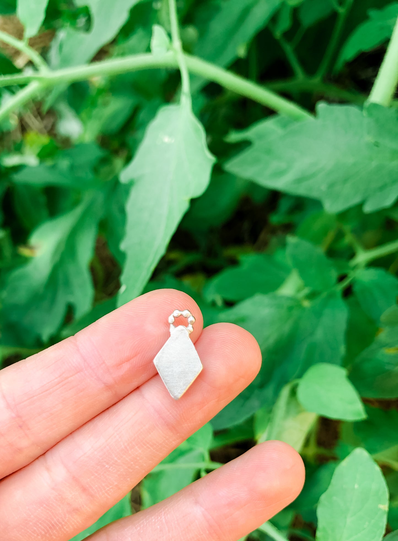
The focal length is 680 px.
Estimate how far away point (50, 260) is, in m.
0.251
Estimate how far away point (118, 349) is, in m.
0.169
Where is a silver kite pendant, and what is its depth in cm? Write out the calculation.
Position in the image: (178, 357)
Edges: (176, 400), (180, 310)
Size in the image = sqrt((180 - 176)**2 + (400 - 310)**2) = 90 px
Actual size ~ 2.2 cm
Depth = focal length * actual size / size in the image = 680 * 2.2 / 90 = 16.6 cm
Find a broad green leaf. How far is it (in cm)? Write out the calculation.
Position in the image: (161, 190)
Edges: (124, 302), (187, 104)
Size in the image = sqrt((187 - 124)**2 + (302 - 104)**2) = 208 px
Actual size ~ 5.5 cm
Depth = focal length * actual size / size in the image = 680 * 5.5 / 208 = 18.0 cm
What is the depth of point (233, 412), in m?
0.192
